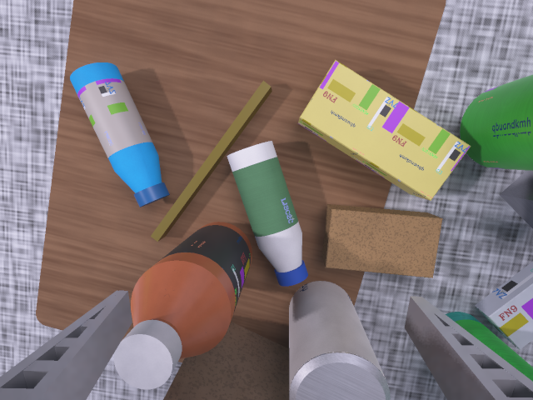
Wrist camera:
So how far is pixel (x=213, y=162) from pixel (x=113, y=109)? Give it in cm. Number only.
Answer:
9.7
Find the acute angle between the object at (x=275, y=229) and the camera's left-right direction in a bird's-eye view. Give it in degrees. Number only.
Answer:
71
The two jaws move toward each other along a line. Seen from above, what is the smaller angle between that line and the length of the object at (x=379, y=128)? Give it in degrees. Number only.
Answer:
31
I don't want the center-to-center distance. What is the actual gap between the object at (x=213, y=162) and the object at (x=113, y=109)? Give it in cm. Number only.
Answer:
0.9
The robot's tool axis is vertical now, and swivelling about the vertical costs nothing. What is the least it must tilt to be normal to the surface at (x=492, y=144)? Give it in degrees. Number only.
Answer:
90
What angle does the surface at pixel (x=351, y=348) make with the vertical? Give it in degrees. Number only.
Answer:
0
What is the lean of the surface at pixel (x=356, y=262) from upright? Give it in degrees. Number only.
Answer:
90
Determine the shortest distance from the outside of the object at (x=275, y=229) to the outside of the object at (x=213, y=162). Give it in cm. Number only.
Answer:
0.6
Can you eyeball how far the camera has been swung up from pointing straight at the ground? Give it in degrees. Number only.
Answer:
9
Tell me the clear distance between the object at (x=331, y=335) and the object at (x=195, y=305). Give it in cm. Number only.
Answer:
5.3
